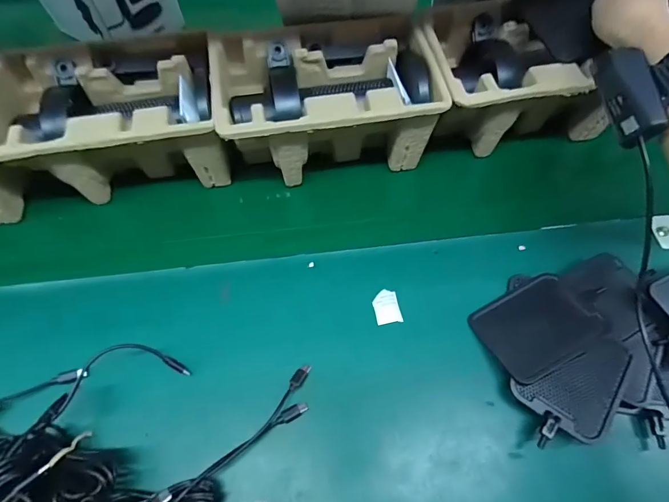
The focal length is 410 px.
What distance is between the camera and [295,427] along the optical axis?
357 millimetres

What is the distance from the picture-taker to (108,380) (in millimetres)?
379

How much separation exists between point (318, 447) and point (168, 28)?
0.58 m

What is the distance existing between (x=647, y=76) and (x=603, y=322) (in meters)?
0.20

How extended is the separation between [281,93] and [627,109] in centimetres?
29.0

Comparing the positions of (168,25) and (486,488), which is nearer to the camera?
(486,488)

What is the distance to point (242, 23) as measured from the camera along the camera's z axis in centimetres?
100.3

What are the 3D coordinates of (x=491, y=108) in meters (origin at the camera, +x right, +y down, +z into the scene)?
(0.159, -0.145, 0.414)

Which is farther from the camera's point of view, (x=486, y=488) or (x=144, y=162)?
(x=144, y=162)

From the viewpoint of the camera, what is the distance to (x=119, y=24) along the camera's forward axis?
52.8 centimetres

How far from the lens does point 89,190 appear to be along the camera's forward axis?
1.445 feet

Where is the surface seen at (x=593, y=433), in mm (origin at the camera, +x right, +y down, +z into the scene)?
(210, 148, 331)

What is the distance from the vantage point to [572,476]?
1.104 feet

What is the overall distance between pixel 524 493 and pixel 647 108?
31.0cm

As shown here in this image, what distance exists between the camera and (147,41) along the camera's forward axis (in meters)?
0.44

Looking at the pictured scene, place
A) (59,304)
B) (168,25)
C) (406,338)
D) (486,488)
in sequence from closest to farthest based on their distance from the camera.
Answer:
(486,488) < (406,338) < (59,304) < (168,25)

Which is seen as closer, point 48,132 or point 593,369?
point 593,369

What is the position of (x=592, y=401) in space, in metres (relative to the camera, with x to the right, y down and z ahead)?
(0.215, 0.126, 0.341)

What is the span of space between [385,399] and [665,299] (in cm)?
26.3

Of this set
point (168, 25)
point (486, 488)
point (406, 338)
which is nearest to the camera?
point (486, 488)

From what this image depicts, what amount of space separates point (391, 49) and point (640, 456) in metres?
0.44

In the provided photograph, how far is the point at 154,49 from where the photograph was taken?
17.43 inches

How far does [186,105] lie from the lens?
1.344 ft
